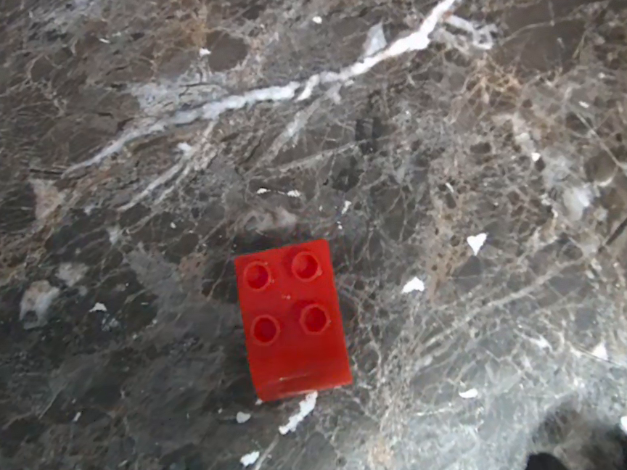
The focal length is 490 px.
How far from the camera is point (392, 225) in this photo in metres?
0.181

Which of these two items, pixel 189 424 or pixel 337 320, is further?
pixel 189 424

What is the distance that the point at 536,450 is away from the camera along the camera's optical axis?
0.559 feet

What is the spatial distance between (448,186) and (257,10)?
0.329 ft

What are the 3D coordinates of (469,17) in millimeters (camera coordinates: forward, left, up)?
(186, -63, 82)

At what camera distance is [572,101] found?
17.9 centimetres

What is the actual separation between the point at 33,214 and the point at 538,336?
19.2 cm

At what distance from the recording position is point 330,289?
16.2 cm

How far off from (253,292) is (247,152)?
2.11 inches

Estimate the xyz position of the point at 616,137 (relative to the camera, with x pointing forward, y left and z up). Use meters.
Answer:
(0.177, -0.117, 0.035)

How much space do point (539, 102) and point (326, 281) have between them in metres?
0.106

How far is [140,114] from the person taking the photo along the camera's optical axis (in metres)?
0.194

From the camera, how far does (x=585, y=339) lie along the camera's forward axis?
0.172 meters

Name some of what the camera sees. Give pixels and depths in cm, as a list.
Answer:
- red brick (292,316): 16.2 cm

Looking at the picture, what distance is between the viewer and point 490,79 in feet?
0.600

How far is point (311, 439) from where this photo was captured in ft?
0.583

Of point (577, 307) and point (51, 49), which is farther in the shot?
point (51, 49)
